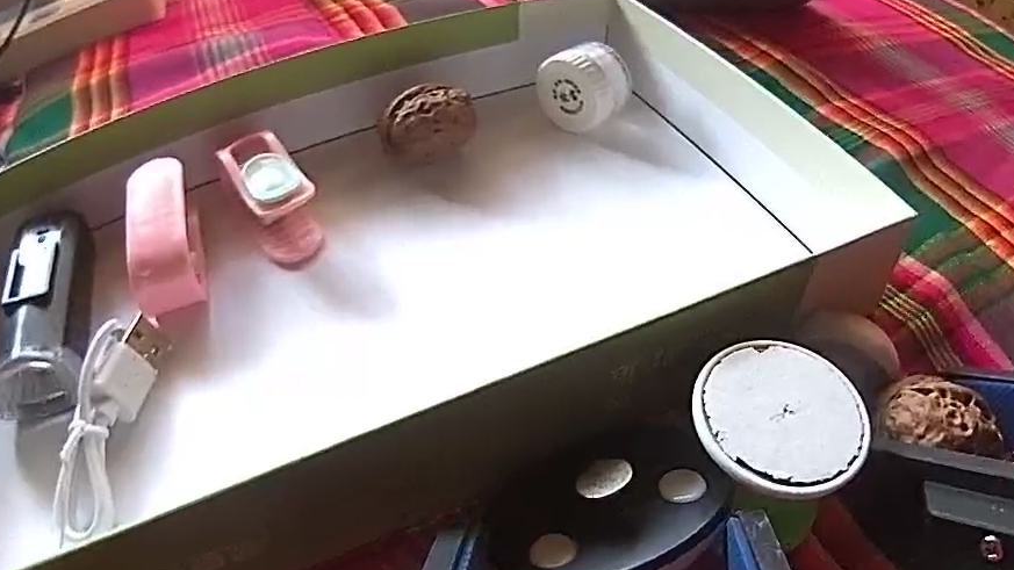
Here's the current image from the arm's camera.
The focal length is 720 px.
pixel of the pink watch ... column 267, row 188
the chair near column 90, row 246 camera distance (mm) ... Can't see any chair.
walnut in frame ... Yes.
